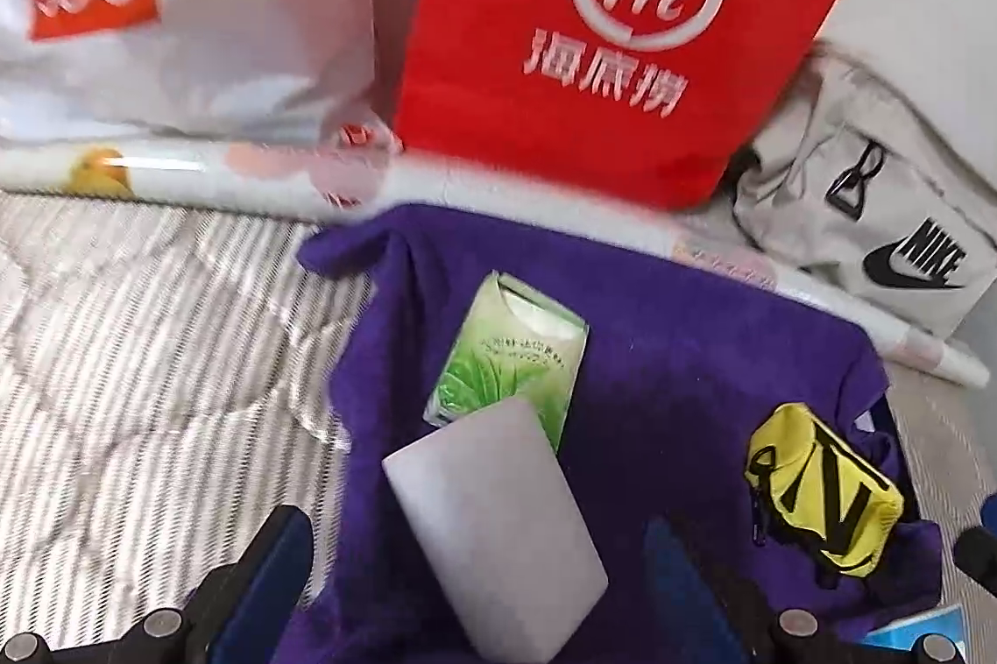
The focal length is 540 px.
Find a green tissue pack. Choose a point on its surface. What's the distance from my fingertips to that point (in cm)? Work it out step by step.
Where the fingertips would meet: at (479, 513), depth ≈ 13.1 cm
Green tissue pack: at (510, 356), depth ≈ 22.2 cm
Forward = object depth − fingertip depth = 22.2 − 13.1 = 9.1 cm
Right of the fingertips ≈ 1.3 cm
Down from the fingertips ≈ -4.2 cm
Distance = √(forward² + right² + down²) = √(9.1² + 1.3² + (-4.2)²) = 10.1 cm
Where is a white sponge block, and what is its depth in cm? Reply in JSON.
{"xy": [493, 536], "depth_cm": 16.4}
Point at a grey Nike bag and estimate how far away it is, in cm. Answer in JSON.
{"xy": [875, 201], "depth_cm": 30.4}
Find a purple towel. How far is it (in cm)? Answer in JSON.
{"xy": [664, 368], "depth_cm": 28.1}
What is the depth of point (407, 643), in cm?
14.9
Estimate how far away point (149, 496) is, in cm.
18.3
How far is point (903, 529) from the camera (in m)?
0.24
